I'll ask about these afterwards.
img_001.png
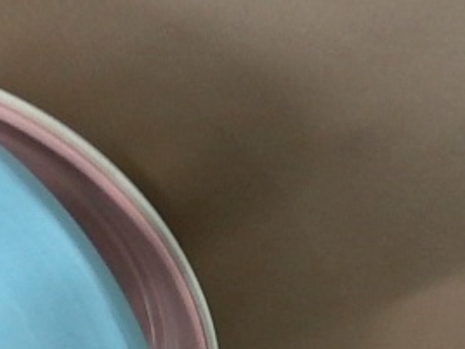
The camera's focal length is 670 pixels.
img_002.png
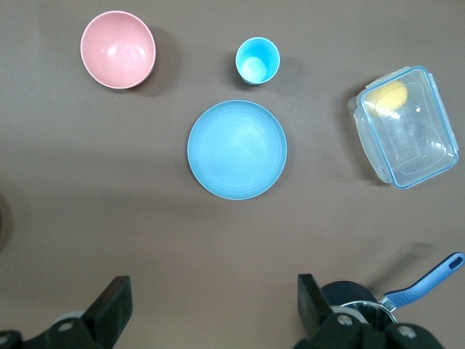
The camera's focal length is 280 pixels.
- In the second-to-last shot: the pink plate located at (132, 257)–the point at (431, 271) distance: 0.091 meters
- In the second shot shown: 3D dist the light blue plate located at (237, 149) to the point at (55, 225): 0.427 meters
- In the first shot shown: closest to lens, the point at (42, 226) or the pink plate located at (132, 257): the point at (42, 226)
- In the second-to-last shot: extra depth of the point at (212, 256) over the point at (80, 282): 0.047 meters
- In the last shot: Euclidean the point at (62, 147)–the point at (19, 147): 0.090 meters
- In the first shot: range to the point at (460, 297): 0.207 meters
